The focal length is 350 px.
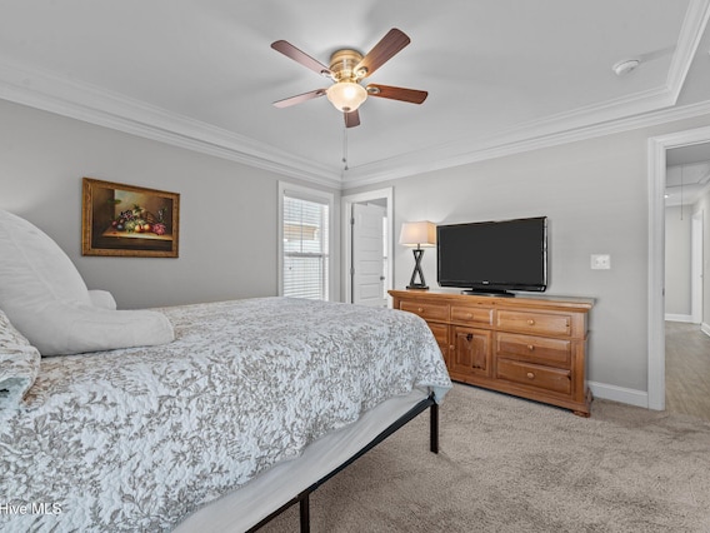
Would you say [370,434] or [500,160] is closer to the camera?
[370,434]

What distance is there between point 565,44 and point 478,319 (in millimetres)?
2229

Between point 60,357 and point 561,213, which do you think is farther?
point 561,213

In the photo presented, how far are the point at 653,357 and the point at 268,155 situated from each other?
164 inches

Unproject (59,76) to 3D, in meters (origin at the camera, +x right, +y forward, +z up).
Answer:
(-2.14, 2.46, 1.37)

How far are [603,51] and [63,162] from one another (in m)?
3.90

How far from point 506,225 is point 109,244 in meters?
3.64

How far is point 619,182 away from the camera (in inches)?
123

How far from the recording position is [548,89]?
2748 millimetres

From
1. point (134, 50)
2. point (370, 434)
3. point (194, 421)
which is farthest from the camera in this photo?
point (134, 50)

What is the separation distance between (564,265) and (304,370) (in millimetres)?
3004

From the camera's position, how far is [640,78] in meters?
2.59

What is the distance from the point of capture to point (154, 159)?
316 cm

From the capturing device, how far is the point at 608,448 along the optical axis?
232 cm

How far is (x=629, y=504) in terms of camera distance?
1.78 m

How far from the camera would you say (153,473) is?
904 millimetres

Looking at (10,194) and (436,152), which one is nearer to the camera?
(10,194)

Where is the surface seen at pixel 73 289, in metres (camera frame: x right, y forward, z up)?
(-1.08, 1.31, -0.09)

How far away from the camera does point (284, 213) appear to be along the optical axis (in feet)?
14.3

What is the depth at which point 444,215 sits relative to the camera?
417 cm

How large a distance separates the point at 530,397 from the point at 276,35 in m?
3.36

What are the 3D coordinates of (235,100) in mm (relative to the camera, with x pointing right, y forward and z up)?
(-1005, 2894, 1388)

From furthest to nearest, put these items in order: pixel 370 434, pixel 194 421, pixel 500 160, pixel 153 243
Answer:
pixel 500 160 > pixel 153 243 > pixel 370 434 > pixel 194 421
